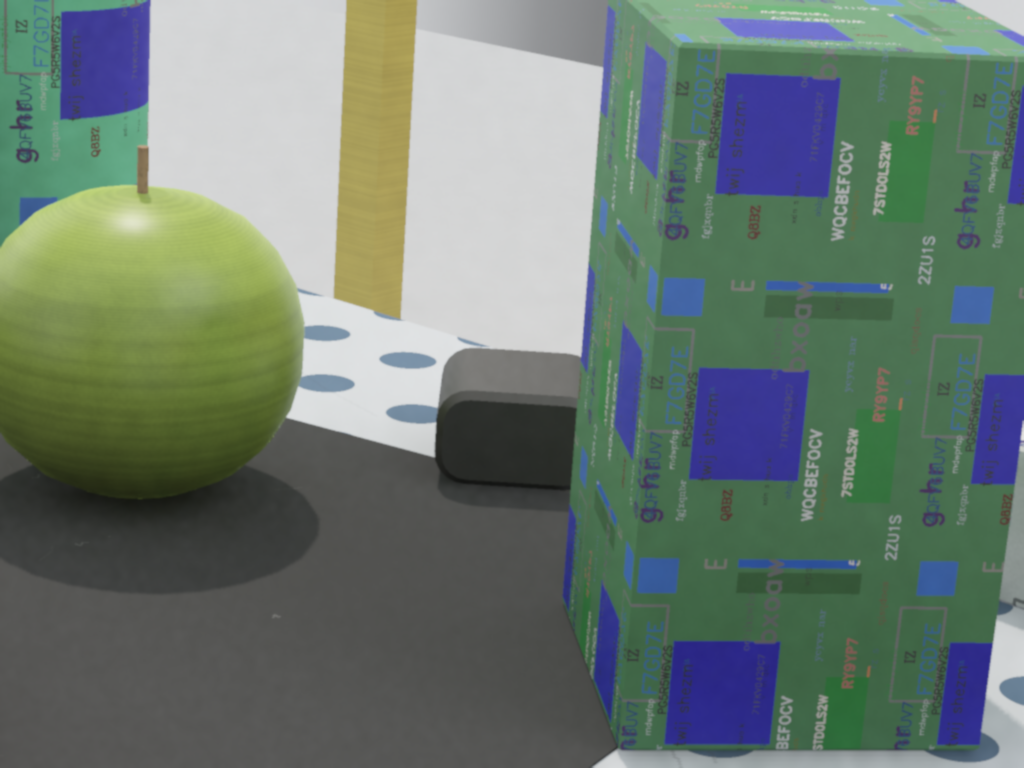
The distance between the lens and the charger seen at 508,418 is 549 millimeters.
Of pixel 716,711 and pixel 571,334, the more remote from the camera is pixel 571,334.
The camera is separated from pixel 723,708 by 429 millimeters.
